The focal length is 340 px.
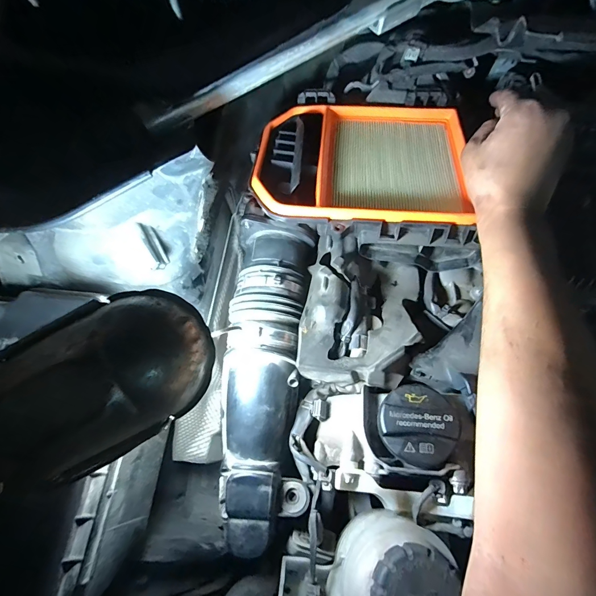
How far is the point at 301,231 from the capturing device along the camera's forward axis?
355 mm

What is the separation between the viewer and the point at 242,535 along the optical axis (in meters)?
0.291

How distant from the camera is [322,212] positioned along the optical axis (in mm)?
336

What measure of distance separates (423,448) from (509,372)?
3.52 inches

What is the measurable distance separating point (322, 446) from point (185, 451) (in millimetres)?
233

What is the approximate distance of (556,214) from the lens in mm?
322

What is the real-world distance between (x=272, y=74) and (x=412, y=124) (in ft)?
0.616

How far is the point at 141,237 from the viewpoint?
0.299 meters

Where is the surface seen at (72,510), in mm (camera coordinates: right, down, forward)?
(-152, 143, 227)

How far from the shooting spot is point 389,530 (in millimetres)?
284

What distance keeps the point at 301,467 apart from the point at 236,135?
366 millimetres

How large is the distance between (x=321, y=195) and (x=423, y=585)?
0.332 meters

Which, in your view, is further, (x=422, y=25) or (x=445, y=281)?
(x=422, y=25)

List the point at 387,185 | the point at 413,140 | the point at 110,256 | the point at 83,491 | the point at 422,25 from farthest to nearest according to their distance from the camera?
the point at 422,25 > the point at 413,140 > the point at 387,185 > the point at 110,256 > the point at 83,491

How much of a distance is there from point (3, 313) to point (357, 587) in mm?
357

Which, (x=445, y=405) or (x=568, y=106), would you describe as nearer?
(x=445, y=405)

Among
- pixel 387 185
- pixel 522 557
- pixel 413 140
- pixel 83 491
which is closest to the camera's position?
pixel 522 557

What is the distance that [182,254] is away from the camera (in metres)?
0.327

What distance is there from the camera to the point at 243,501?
292mm

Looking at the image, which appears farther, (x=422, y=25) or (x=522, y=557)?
(x=422, y=25)

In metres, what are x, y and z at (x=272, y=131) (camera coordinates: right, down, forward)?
(-0.031, -0.201, 0.408)

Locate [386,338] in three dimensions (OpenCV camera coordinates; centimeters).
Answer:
(8.6, 3.9, 32.9)

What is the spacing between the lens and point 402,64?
41.5 cm
